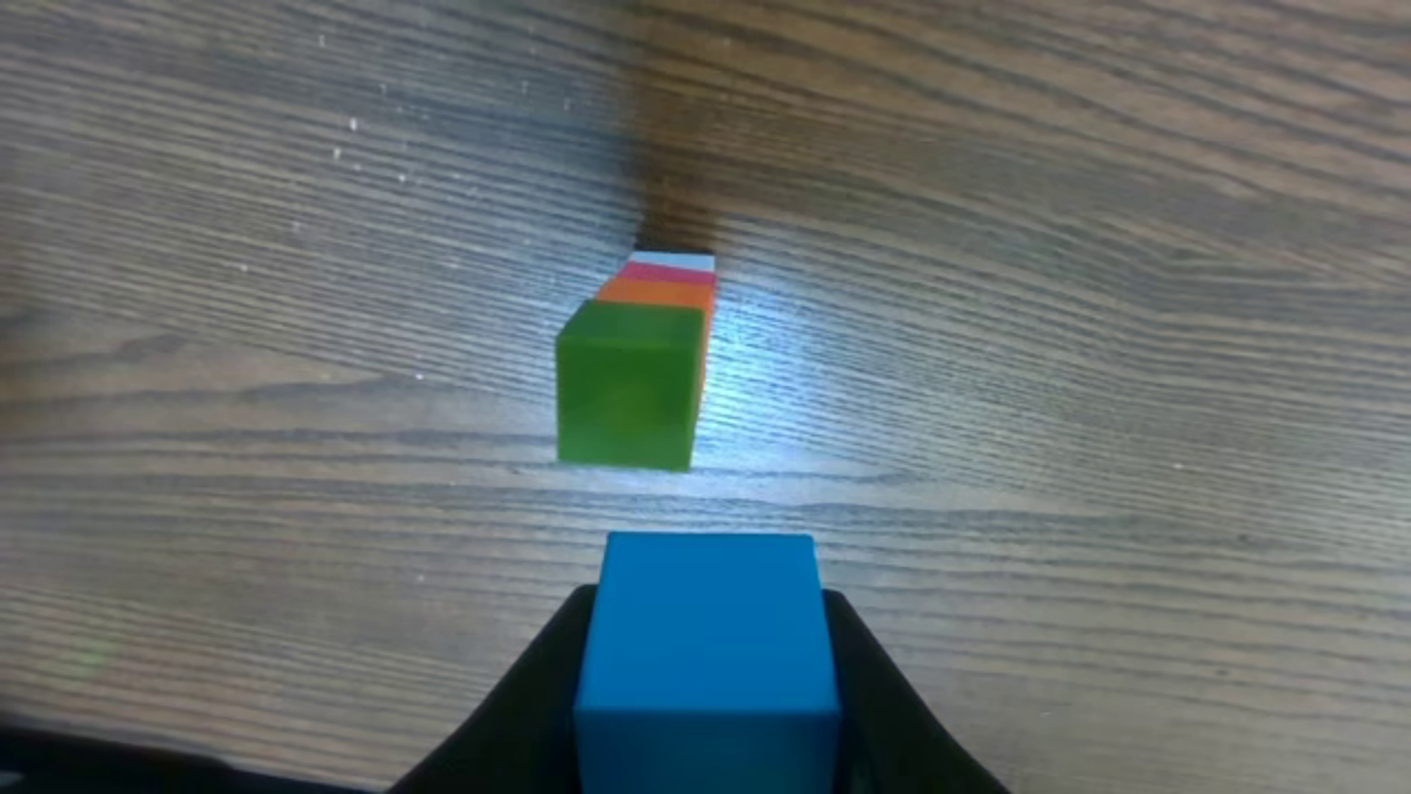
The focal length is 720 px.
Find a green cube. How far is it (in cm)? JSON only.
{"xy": [629, 387], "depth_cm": 13.3}
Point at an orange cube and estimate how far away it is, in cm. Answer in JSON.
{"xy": [660, 287], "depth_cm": 16.7}
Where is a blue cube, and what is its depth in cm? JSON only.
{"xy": [706, 660], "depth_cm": 7.4}
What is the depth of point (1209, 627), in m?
0.269
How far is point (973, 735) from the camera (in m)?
0.292
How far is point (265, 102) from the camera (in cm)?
21.4
